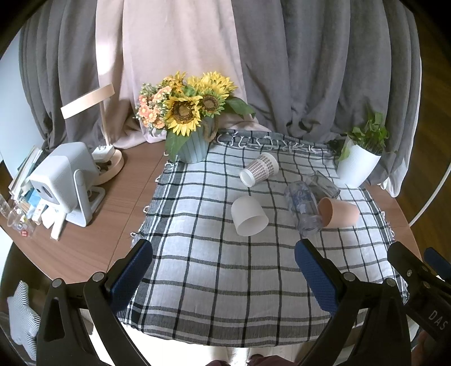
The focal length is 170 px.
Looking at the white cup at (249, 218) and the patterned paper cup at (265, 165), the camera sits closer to the white cup.
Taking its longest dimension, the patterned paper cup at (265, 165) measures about 110 millimeters.
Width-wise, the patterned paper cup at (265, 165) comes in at 57 millimeters.
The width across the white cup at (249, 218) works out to 63 millimeters.
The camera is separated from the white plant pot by 437 millimeters.
